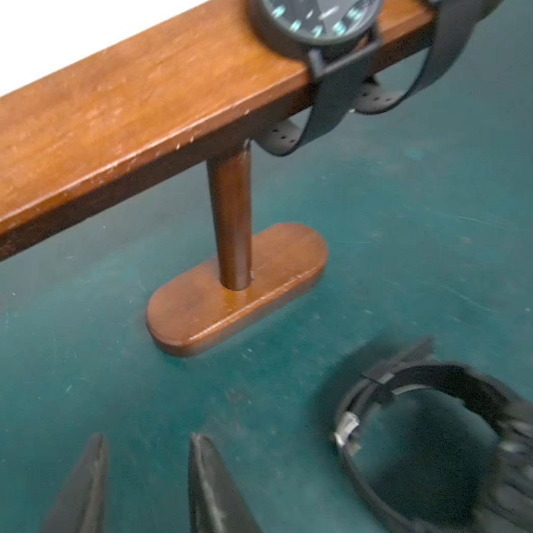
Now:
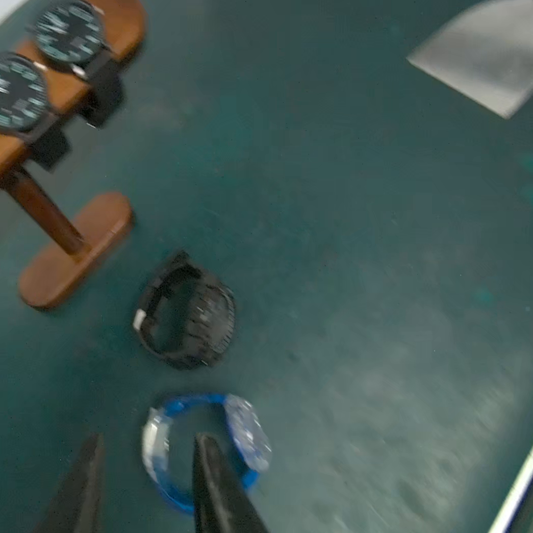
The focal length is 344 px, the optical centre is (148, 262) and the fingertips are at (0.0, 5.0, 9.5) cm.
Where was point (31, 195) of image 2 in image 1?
[240, 180]
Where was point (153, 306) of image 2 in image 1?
[364, 412]
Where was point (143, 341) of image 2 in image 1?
[349, 467]
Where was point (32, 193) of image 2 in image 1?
[243, 177]
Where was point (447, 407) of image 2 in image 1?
out of view
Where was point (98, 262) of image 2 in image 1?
[263, 312]
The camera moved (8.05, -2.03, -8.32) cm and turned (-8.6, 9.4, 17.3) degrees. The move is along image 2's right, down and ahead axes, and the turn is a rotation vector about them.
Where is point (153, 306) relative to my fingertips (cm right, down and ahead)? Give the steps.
In image 1: (364, 412)
Lens distortion: small
Corrected for the turn = (364, 412) rotated by (8.6, -9.4, -17.3) degrees = (309, 291)
Parallax in x = 309 - 153 = 156 px
Pixels from centre = 309 - 148 = 161 px
Depth = (focal length * move right - pixels from centre * move ahead) / parallax = (344 * 8.05 - 161 * (-8.32)) / 156 = (2769.2 - (-1339.52)) / 156 = 4108.72 / 156 = 26.3 cm
Right of the camera ~ 0.4 cm
Down from the camera ~ 3.2 cm
From the fingertips = (right, down, depth) - fingertips = (0.4, 3.2, 26.3) - (0.0, 5.0, 9.5) = (0.4, -1.8, 16.8) cm
Between the fingers? no
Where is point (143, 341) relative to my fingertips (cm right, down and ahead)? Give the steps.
In image 1: (349, 467)
Lens distortion: small
Corrected for the turn = (349, 467) rotated by (8.6, -9.4, -17.3) degrees = (307, 339)
Parallax in x = 307 - 143 = 164 px
Pixels from centre = 307 - 148 = 159 px
Depth = (focal length * move right - pixels from centre * move ahead) / parallax = (344 * 8.05 - 159 * (-8.32)) / 164 = (2769.2 - (-1322.88)) / 164 = 4092.08 / 164 = 25.0 cm
Right of the camera ~ -0.4 cm
Down from the camera ~ 5.4 cm
From the fingertips = (right, down, depth) - fingertips = (-0.4, 5.4, 25.0) - (0.0, 5.0, 9.5) = (-0.4, 0.4, 15.5) cm
Between the fingers? no
